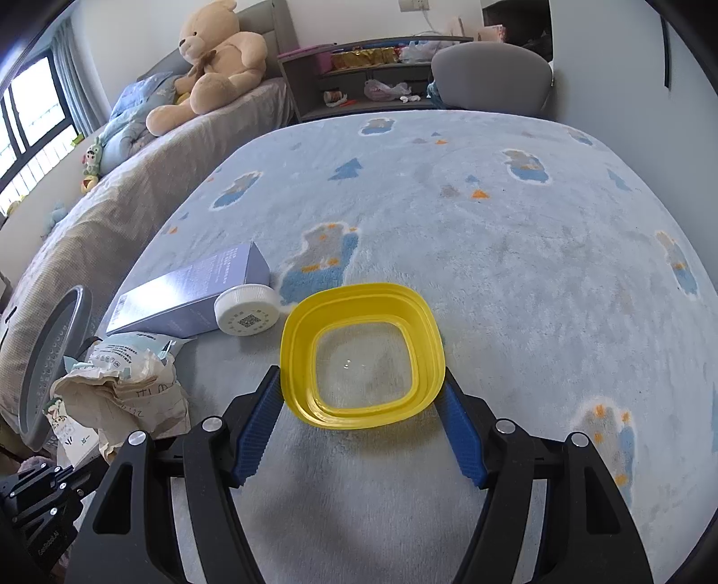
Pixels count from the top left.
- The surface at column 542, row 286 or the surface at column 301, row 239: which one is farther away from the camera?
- the surface at column 301, row 239
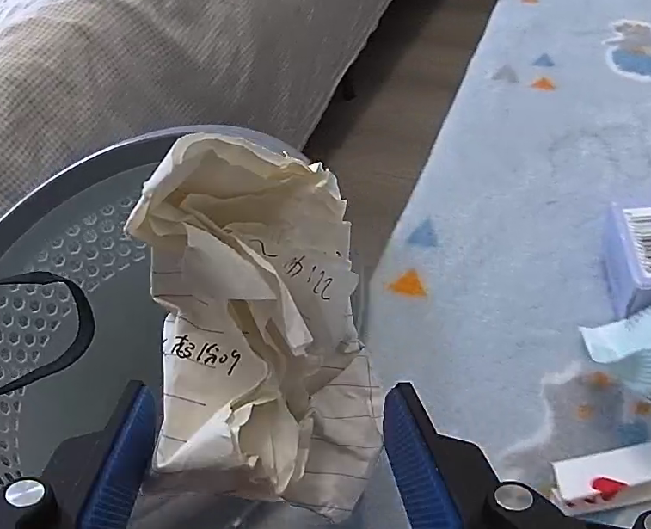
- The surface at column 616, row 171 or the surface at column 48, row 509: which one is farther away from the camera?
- the surface at column 616, row 171
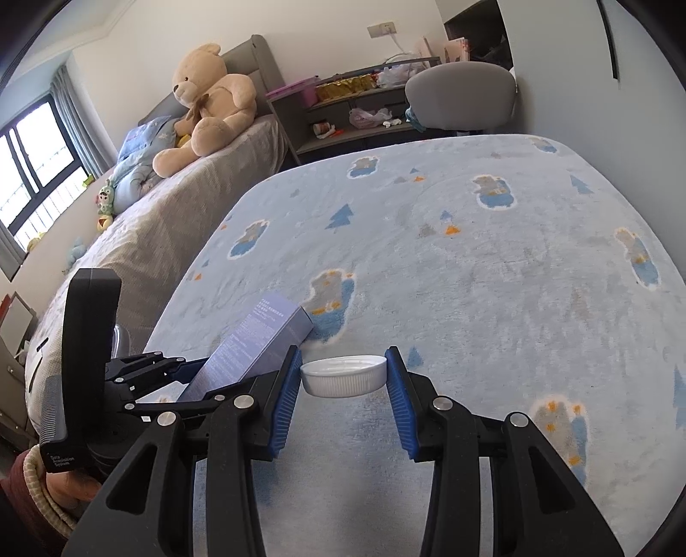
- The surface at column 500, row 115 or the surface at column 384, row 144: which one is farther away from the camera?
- the surface at column 384, row 144
